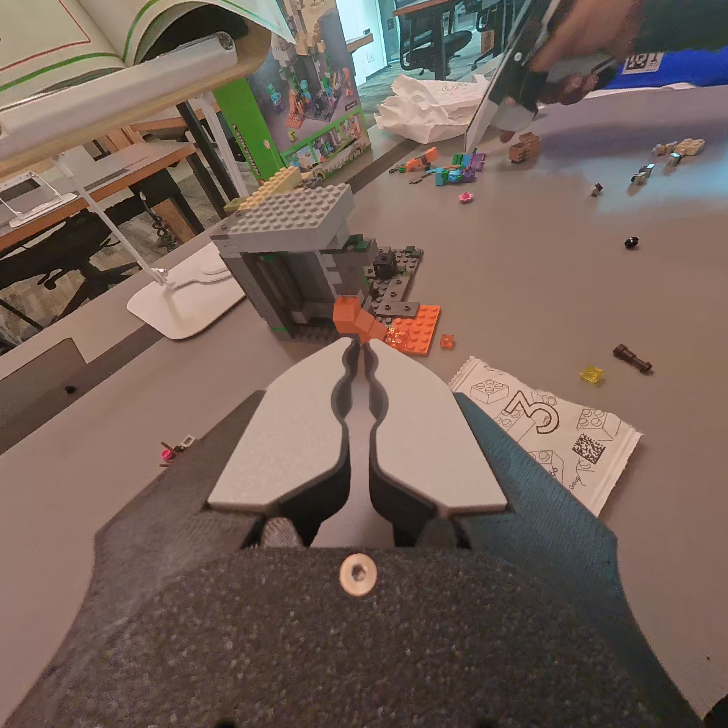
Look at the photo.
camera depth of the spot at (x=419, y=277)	11 in.
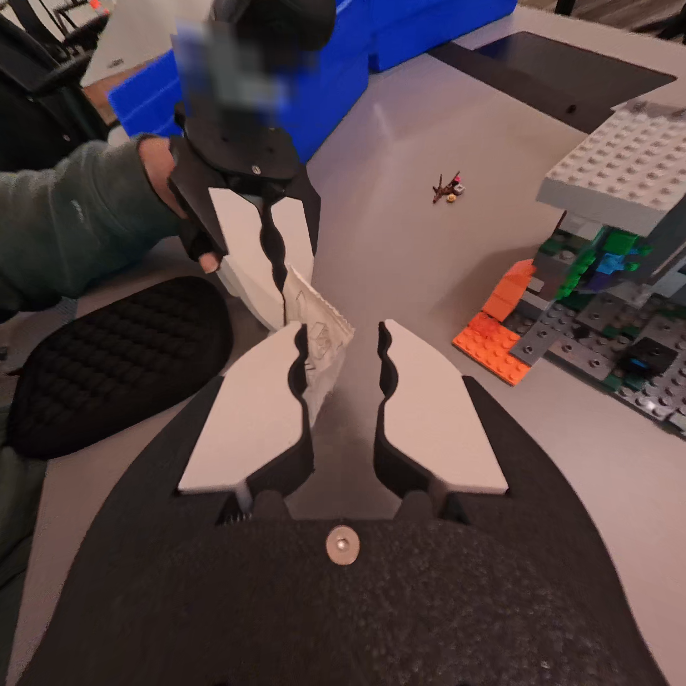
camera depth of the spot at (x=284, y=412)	3 in.
